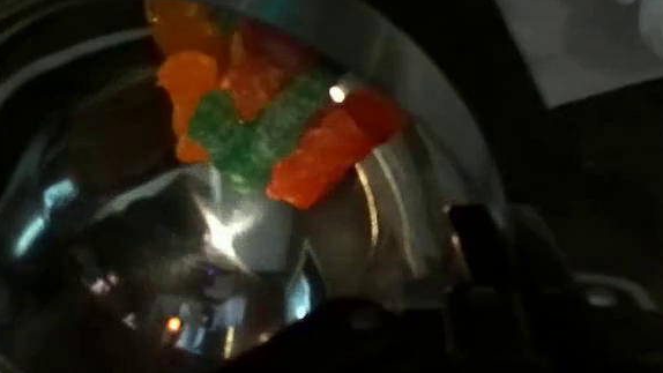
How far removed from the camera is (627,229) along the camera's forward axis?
494 mm

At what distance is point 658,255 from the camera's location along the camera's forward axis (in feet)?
1.662

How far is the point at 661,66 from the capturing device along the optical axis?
40.0cm

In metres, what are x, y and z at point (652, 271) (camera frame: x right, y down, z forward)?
(0.196, 0.052, 0.519)

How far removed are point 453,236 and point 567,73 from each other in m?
0.278

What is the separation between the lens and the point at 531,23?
0.398 meters

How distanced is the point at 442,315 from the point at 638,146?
35.1 cm

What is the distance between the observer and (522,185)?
0.484 m

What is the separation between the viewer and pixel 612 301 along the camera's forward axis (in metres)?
0.127

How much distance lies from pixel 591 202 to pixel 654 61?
0.108 meters

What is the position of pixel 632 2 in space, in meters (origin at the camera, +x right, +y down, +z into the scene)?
(0.134, -0.082, 0.377)

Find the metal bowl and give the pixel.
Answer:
(129,231)

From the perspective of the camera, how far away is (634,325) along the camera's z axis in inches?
4.80

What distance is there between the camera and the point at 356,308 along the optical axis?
0.398ft
